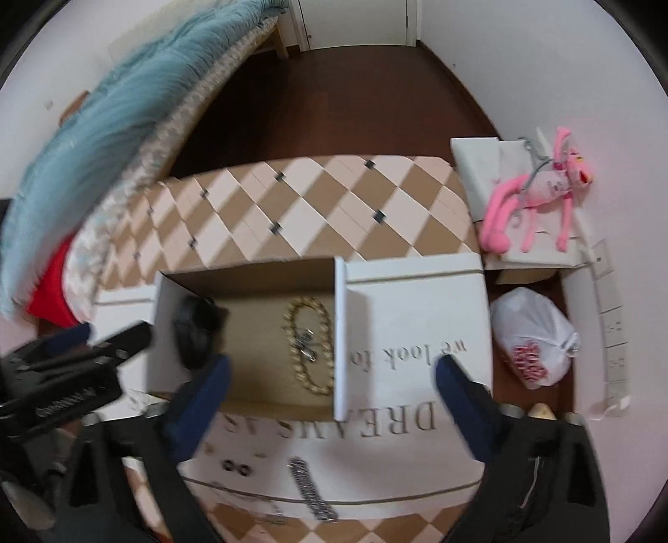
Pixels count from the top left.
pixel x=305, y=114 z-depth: 106.2 cm
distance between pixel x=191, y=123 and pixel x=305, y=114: 68.9 cm
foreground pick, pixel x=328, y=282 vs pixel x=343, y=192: pixel x=328, y=282
